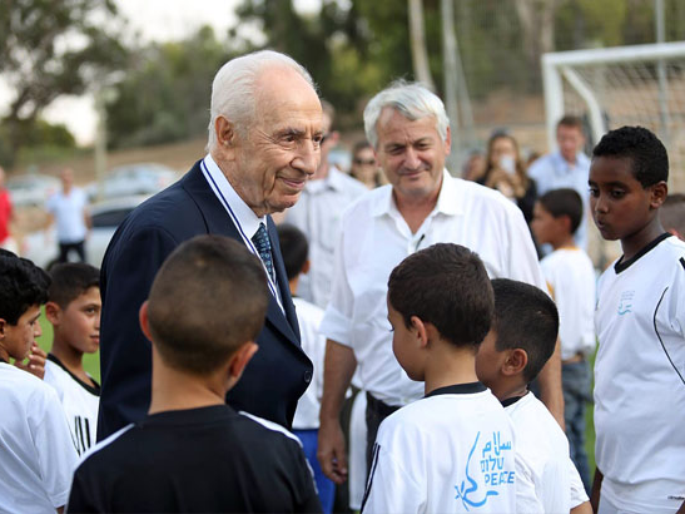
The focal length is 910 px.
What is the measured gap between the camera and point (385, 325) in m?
3.92

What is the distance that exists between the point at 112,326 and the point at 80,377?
1550 mm

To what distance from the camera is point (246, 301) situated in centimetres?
215

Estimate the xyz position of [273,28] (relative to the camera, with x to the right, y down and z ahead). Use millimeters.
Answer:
(-3141, -10420, 41588)

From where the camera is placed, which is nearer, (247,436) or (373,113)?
(247,436)

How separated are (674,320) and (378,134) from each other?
159 centimetres

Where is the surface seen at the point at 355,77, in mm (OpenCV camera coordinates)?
(577, -8298, 42167)

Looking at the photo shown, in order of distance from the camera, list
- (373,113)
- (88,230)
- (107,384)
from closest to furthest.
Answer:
(107,384), (373,113), (88,230)

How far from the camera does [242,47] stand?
44.6 metres

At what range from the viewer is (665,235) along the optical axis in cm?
331

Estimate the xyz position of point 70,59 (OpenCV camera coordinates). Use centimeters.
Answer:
(-1198, -870, 4010)

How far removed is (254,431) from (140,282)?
0.59m

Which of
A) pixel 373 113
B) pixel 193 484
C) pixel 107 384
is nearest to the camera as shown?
pixel 193 484

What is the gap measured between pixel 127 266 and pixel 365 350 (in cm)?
169

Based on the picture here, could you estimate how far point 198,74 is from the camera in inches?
1962

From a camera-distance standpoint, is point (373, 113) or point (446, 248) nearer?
point (446, 248)

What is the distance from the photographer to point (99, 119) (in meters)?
42.1

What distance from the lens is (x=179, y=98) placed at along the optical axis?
4908 centimetres

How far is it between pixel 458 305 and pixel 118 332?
1005 mm

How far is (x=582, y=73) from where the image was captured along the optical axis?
40.4 feet

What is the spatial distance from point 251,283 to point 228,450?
0.39m

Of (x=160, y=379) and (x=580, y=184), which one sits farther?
(x=580, y=184)

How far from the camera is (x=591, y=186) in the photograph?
3.51m
